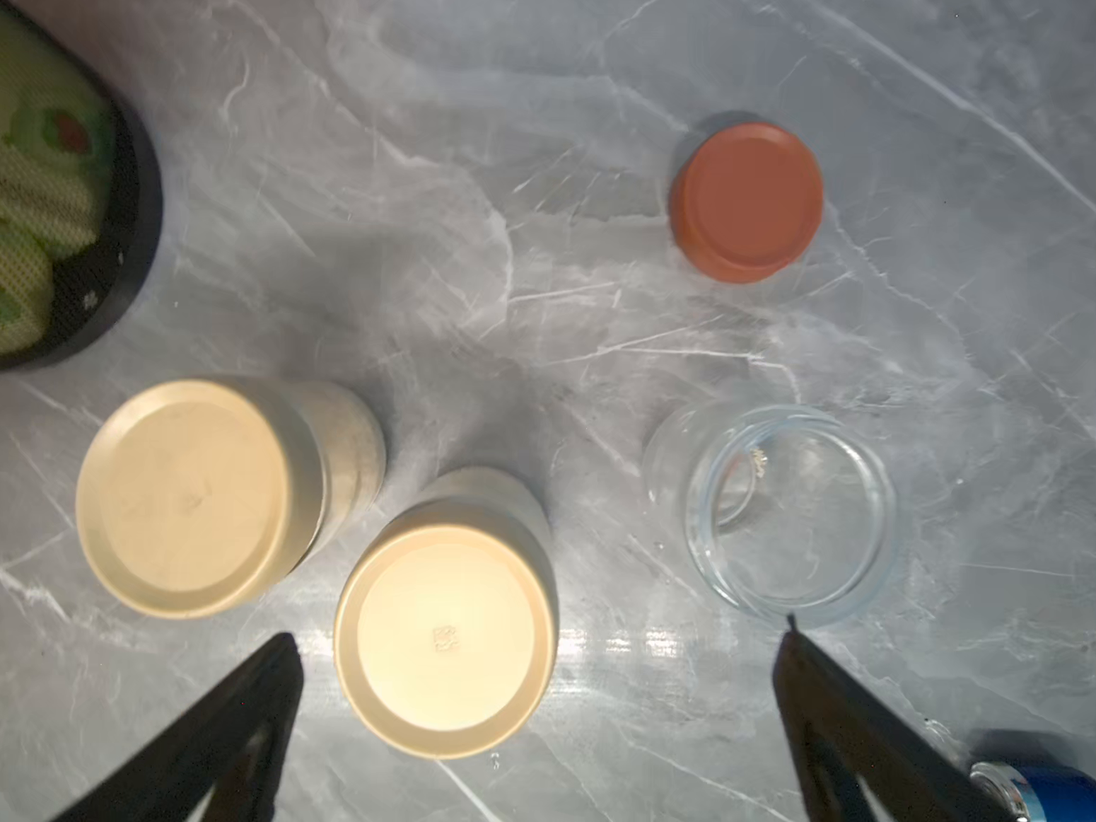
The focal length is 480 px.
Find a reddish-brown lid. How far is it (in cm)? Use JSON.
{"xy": [747, 198], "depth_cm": 27.3}
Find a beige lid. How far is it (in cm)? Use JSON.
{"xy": [445, 620], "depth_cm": 17.4}
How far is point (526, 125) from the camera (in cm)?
29.0
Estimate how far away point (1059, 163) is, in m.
0.290
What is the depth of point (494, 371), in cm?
28.9
